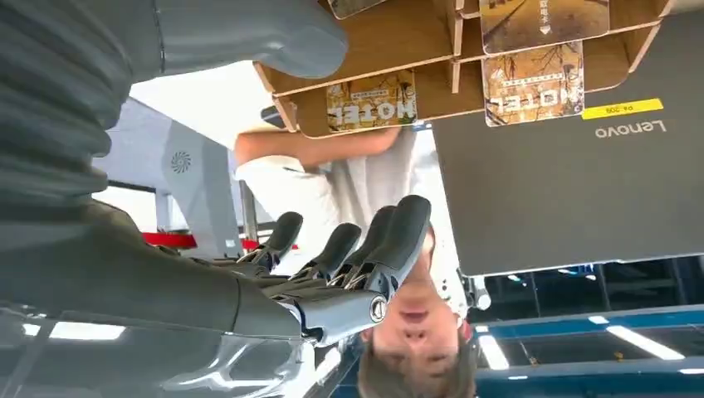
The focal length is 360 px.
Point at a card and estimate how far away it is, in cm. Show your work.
Pixel: (534, 78)
Edge pixels: (484, 92), (583, 77)
Span in the image = √((583 - 484)² + (92 - 77)²) = 100 px
True span ≈ 5.3 cm
Depth = focal length × true span / span in the image = 360 × 5.3 / 100 = 19.1 cm
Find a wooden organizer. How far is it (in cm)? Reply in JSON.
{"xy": [418, 35], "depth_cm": 18.8}
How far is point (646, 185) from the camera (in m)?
0.307
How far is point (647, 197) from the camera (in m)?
0.303
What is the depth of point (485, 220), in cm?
31.7
